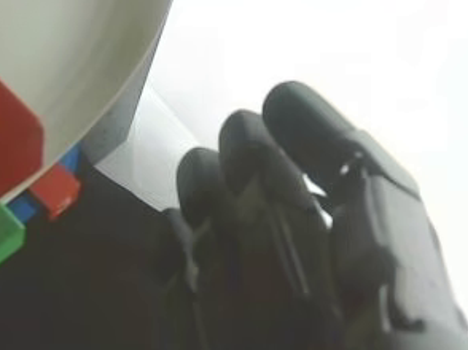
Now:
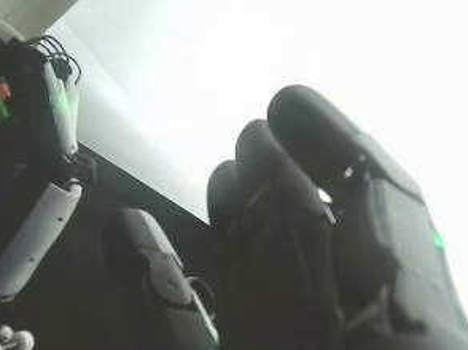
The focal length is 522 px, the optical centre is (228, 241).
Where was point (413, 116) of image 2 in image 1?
out of view
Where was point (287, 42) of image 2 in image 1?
[424, 114]
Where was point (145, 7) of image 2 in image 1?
[241, 75]
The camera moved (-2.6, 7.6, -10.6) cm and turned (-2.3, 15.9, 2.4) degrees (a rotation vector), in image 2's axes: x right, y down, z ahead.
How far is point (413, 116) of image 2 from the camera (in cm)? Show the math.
Match in image 1: out of view, so can't triangulate
Depth by eye ≈ 46.3 cm
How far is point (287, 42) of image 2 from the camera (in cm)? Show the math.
Match in image 1: (424, 114)
Lens distortion: small
Corrected for the turn = (424, 114) rotated by (2.3, -15.9, -2.4) degrees = (266, 95)
Disparity in y = 95 - 42 = 53 px
Pixels from centre = 95 - 241 = -146 px
Depth = (focal length * move down - pixels from centre * move ahead) / disparity = (522 * 7.6 - (-146) * (-10.6)) / 53 = (3967.2 - 1547.6) / 53 = 2419.6 / 53 = 45.7 cm
